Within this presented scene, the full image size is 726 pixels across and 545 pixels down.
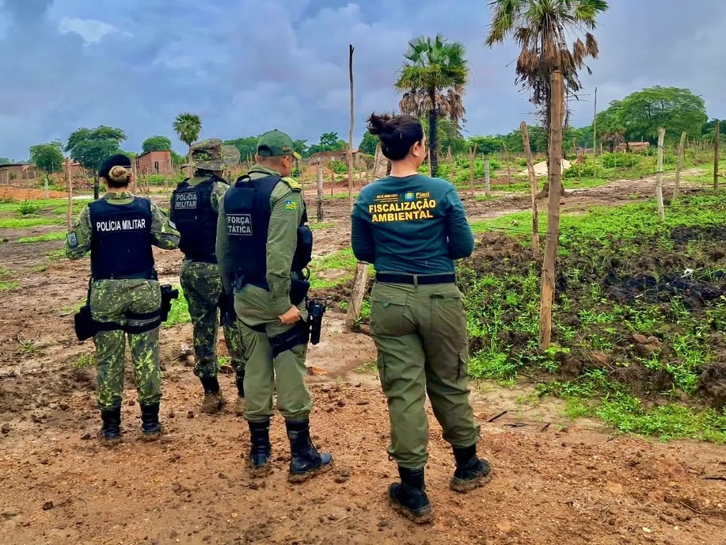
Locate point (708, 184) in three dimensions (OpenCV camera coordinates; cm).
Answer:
(1220, -312, 2264)

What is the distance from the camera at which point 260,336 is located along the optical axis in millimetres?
3621

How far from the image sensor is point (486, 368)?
5.32 m

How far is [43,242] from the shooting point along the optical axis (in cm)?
1690

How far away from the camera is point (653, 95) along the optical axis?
5149 cm

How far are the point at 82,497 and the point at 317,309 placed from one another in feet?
5.47

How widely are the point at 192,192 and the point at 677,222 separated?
11277mm

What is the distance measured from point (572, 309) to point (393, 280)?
4.17 meters

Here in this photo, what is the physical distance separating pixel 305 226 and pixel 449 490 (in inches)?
64.5

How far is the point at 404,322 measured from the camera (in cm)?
301

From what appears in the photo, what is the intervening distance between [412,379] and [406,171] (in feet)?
3.35

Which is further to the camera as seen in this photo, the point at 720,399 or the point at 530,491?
the point at 720,399

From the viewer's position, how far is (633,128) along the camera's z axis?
5187 cm

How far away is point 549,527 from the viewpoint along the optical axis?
2.98 m

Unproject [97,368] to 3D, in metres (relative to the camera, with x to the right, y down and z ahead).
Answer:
(-1.76, 0.64, 4.08)

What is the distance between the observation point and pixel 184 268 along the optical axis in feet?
14.9

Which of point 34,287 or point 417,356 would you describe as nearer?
point 417,356

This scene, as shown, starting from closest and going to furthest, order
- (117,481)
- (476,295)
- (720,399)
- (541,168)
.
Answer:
(117,481) < (720,399) < (476,295) < (541,168)

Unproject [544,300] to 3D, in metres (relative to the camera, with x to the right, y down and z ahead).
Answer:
(1.56, 0.24, 5.48)

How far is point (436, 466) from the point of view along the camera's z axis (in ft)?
12.0

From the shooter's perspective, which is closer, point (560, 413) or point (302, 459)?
point (302, 459)

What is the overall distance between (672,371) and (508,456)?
182cm

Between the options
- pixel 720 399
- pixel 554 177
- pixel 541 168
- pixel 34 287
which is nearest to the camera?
pixel 720 399
